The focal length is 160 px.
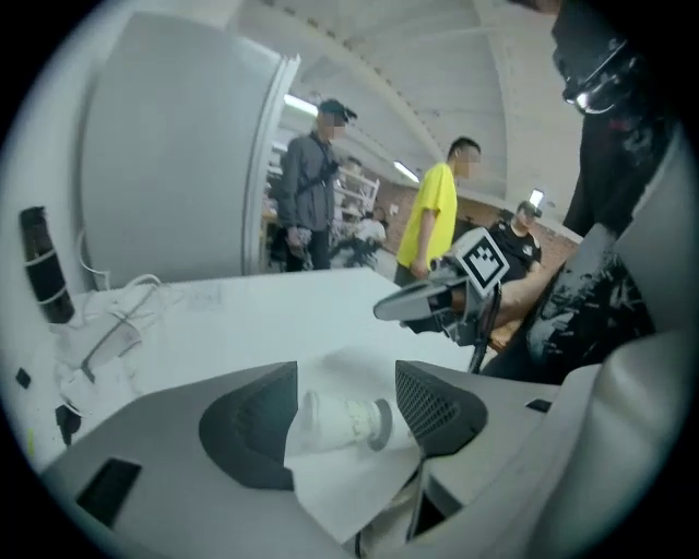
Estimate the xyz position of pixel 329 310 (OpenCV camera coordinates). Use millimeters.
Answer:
(-56, 89, 464)

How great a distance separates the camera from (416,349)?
1.338ft

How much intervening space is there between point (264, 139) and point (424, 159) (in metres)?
4.00

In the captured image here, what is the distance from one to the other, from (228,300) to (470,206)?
4629mm

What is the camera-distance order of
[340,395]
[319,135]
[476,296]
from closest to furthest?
[476,296]
[340,395]
[319,135]

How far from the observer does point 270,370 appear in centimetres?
7.4

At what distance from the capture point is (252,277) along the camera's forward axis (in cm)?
48.7

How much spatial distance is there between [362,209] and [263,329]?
12.750ft

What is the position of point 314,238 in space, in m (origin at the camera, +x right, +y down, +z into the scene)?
(-0.253, -0.300, 1.166)

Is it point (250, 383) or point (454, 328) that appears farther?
point (454, 328)

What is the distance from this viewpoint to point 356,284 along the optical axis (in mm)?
676

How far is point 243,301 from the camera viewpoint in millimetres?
378

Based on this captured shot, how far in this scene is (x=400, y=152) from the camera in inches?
122.39

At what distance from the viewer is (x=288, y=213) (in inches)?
37.39

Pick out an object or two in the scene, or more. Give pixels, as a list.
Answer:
- white cup (343, 420)

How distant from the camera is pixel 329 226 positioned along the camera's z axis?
46.55 inches

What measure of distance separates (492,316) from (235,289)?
556 millimetres
